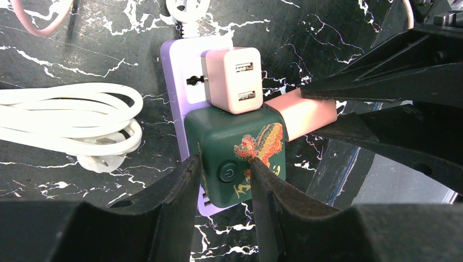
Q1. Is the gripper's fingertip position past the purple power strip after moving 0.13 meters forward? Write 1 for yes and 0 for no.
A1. 1

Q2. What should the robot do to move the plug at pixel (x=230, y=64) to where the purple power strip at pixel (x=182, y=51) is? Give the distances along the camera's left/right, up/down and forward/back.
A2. left by 0.03 meters, up by 0.02 meters and forward by 0.02 meters

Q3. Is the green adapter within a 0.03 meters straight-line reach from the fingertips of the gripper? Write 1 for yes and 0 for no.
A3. 1

